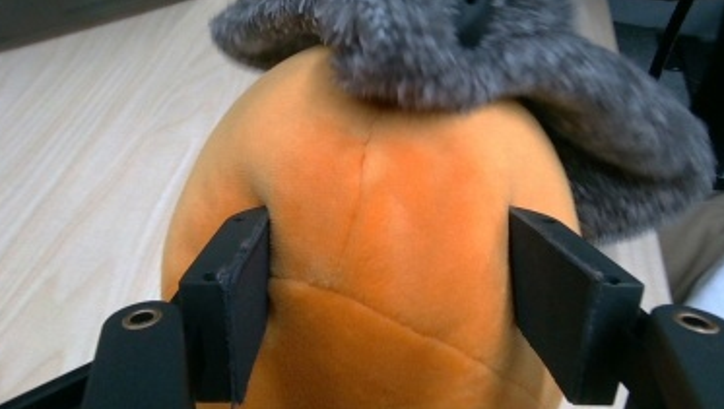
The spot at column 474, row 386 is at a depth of 0.078 meters.
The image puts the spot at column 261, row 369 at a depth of 0.087 meters.
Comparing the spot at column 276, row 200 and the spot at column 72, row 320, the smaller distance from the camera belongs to the spot at column 276, row 200.
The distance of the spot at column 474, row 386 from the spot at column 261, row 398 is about 0.043 meters.
